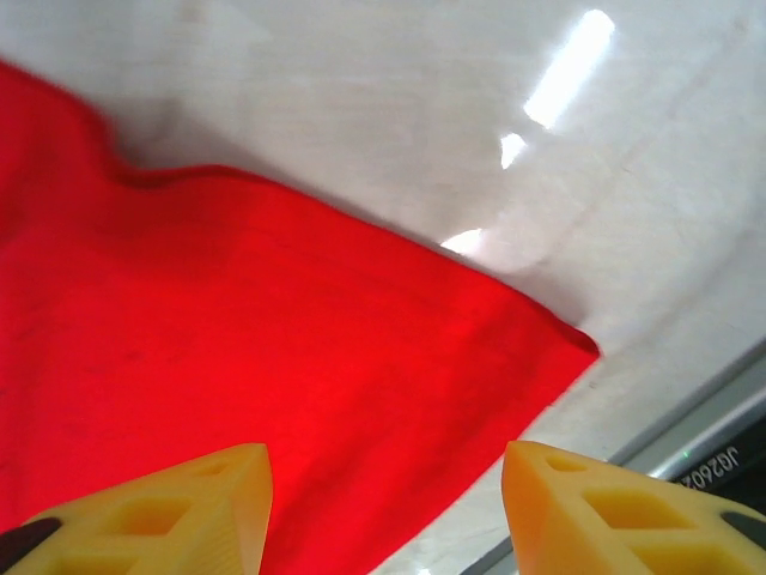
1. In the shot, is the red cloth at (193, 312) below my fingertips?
no
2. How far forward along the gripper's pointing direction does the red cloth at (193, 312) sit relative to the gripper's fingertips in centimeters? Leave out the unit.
4.1
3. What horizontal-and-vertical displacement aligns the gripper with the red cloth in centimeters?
5.1 to the left / 1.2 up
